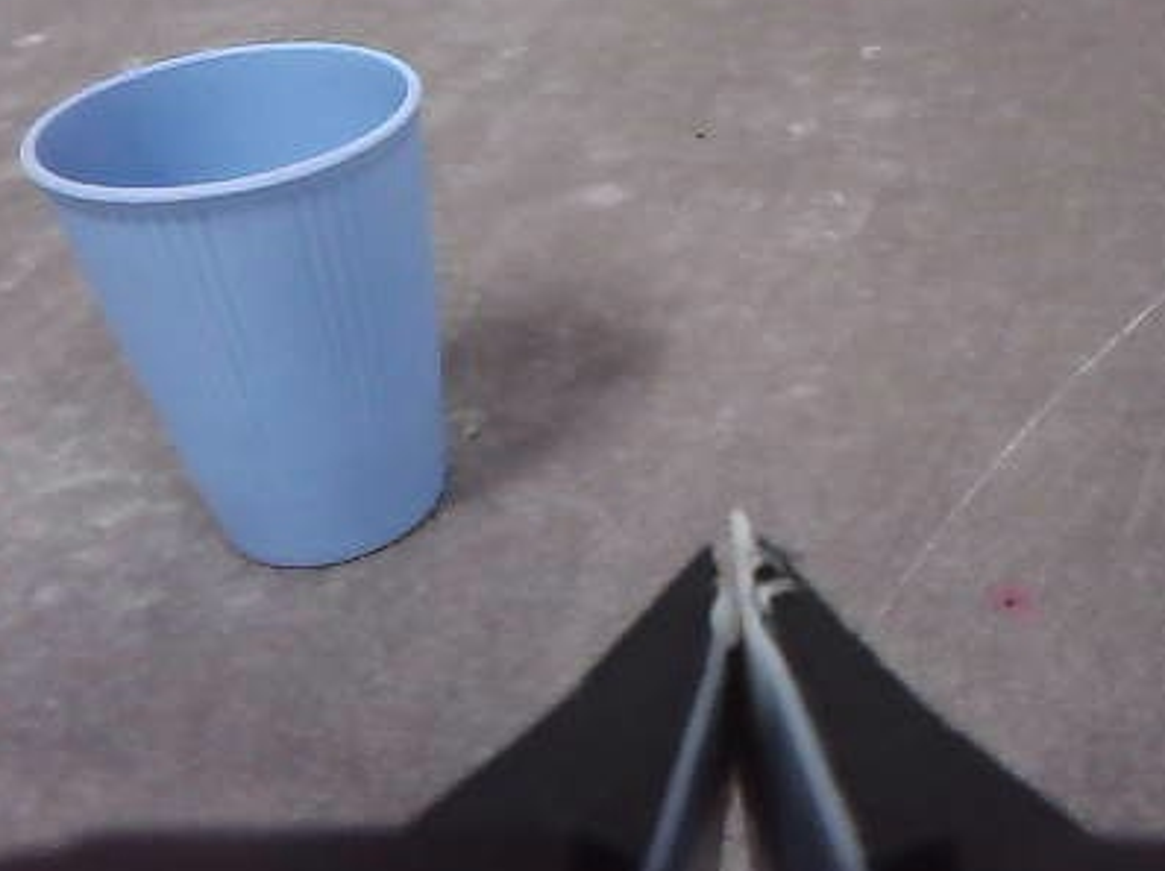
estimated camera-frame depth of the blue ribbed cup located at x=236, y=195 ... 0.258 m
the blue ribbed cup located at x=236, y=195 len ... 0.122 m
